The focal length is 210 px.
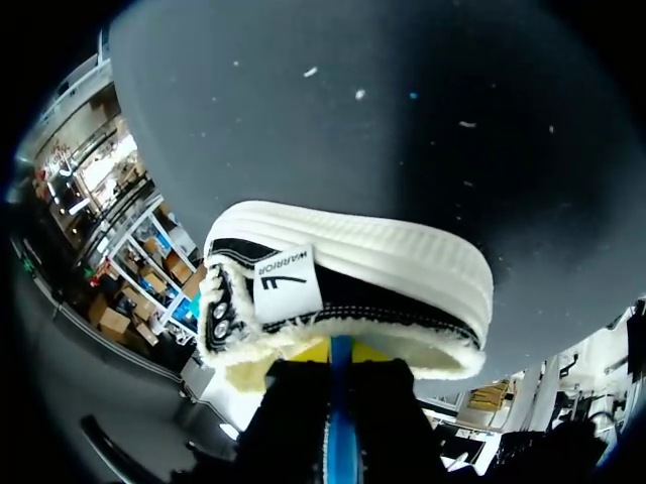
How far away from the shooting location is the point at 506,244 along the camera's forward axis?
0.07 m

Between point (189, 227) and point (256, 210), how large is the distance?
35.1 centimetres

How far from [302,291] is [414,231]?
5.8cm

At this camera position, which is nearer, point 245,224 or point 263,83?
point 263,83

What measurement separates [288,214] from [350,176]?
0.168ft

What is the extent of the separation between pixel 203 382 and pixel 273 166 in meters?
4.44

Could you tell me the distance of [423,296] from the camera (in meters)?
0.08

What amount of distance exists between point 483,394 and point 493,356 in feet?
9.23

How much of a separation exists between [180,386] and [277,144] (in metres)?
4.85

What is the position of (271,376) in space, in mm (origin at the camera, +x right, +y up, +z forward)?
(-24, -43, 66)

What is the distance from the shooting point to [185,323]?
2.64 metres

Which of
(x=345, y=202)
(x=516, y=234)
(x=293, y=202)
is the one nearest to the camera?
(x=516, y=234)

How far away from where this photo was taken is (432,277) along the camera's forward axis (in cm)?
7.9

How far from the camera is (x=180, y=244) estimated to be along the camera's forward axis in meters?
2.01

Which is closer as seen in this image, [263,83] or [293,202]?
[263,83]

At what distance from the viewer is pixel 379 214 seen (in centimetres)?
10.2

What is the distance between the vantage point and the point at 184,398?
2659mm

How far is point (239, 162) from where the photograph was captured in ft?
0.41

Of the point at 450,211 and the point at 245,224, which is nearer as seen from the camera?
the point at 450,211

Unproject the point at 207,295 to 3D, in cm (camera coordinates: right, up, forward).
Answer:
(-9.0, -2.6, 12.6)

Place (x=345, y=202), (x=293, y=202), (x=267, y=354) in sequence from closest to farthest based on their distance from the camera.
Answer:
(x=267, y=354)
(x=345, y=202)
(x=293, y=202)

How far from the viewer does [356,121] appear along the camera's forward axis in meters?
0.07

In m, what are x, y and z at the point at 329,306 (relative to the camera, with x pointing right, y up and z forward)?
(-0.003, -0.020, 0.087)
